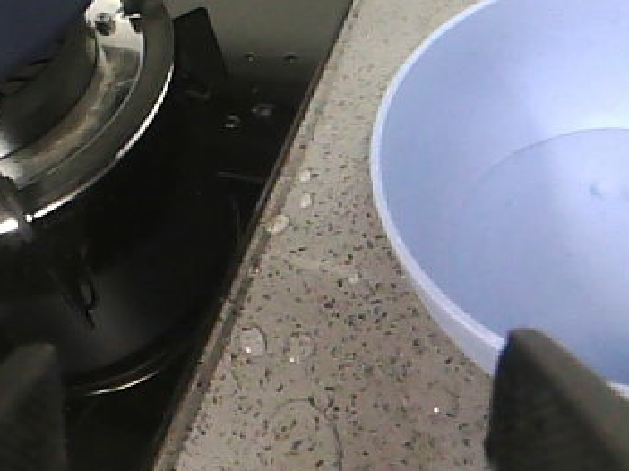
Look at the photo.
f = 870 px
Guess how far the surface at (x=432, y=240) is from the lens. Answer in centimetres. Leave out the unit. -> 28.8
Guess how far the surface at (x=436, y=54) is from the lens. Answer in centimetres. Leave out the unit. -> 27.4
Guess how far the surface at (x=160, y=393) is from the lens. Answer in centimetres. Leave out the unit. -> 29.2
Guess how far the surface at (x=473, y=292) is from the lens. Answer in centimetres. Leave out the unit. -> 29.2
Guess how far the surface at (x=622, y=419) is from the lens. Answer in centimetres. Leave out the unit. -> 9.2
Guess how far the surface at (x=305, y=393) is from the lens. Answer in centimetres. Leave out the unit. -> 28.9
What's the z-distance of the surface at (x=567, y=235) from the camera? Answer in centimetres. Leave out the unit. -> 29.8
